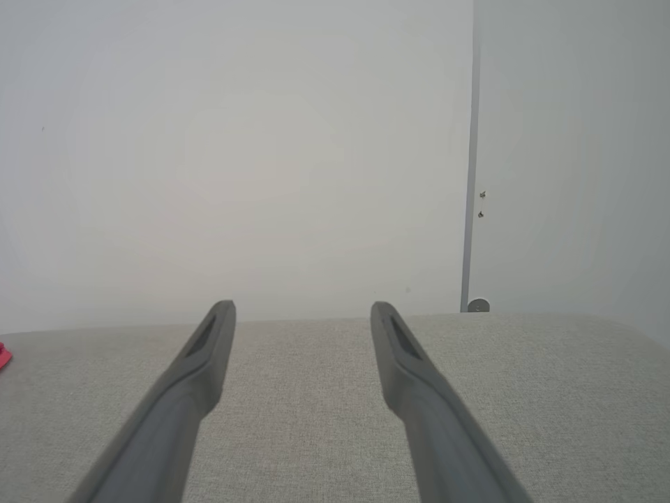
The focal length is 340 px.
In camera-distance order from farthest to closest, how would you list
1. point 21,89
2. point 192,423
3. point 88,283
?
point 88,283 > point 21,89 > point 192,423

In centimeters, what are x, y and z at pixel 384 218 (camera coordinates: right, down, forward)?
(8.8, -6.0, 64.3)

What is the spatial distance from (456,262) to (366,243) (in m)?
0.170

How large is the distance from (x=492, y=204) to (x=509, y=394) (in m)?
0.422

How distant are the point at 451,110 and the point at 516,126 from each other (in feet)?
0.422

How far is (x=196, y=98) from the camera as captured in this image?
566 mm

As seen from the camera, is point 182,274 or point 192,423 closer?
point 192,423

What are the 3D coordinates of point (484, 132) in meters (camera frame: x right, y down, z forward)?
(0.258, -0.207, 0.627)

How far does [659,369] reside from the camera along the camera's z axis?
0.379m

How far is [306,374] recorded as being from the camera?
37.2 centimetres

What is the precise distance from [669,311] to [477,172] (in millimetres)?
531

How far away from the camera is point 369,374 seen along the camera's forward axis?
0.370m

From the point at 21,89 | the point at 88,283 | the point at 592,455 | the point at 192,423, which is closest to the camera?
the point at 192,423

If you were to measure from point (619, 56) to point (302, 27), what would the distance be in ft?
1.690

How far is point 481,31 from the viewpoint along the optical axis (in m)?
0.564

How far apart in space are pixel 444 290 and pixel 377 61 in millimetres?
423

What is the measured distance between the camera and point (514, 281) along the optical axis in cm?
73.1

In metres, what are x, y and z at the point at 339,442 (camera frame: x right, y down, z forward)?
(0.004, 0.158, 0.289)

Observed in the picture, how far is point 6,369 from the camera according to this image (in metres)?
0.426

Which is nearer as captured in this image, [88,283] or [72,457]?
[72,457]

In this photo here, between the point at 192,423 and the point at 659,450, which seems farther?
the point at 659,450

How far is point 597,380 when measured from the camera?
0.359 meters

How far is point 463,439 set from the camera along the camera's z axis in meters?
0.069
